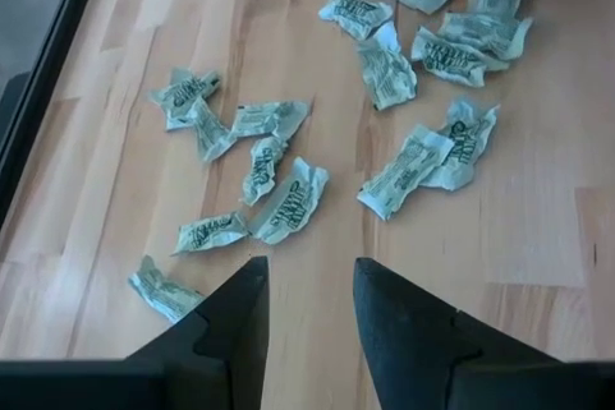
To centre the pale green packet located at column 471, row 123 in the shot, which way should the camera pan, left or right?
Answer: right
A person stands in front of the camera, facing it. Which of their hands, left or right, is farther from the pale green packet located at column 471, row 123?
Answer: right
